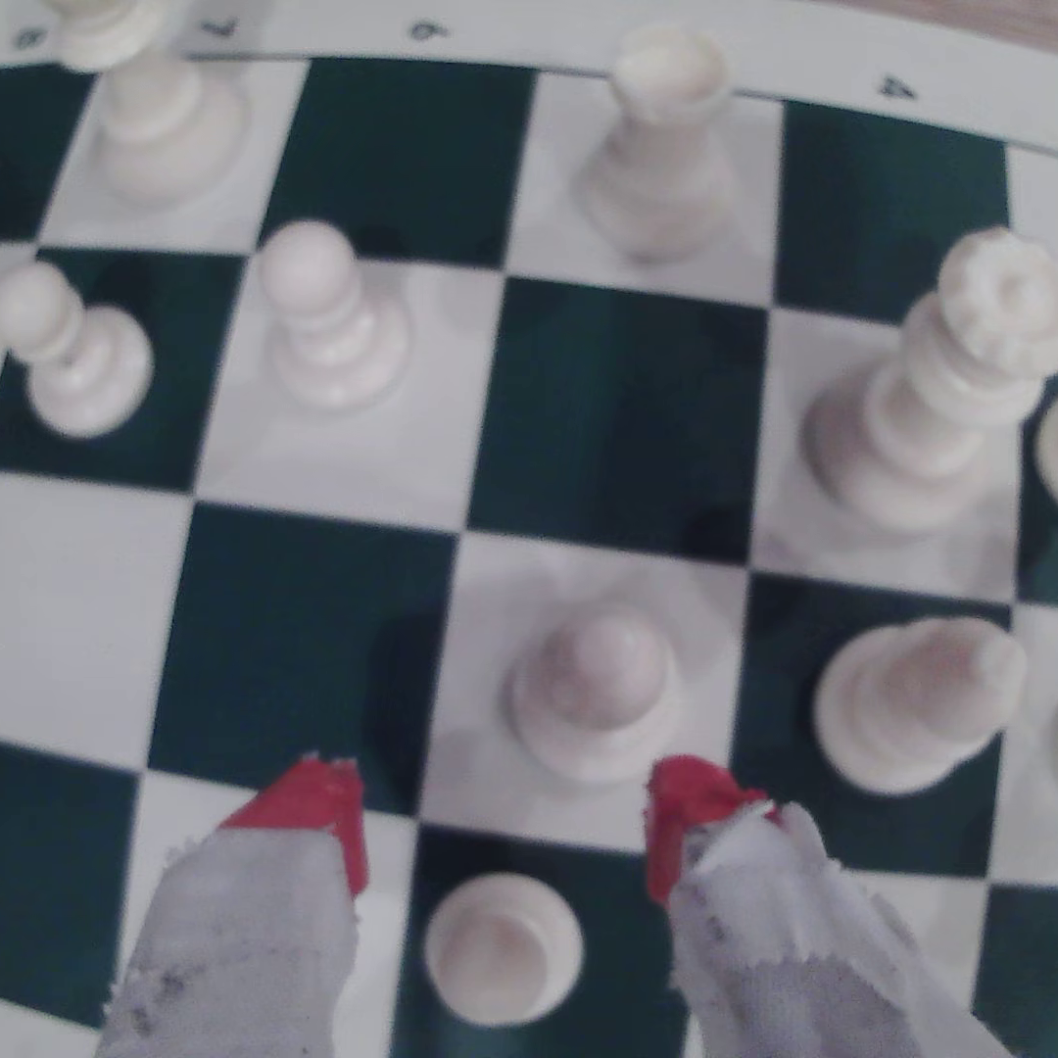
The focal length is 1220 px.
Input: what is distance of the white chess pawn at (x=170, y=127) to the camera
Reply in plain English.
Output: It's roughly 0.159 meters from the lens.
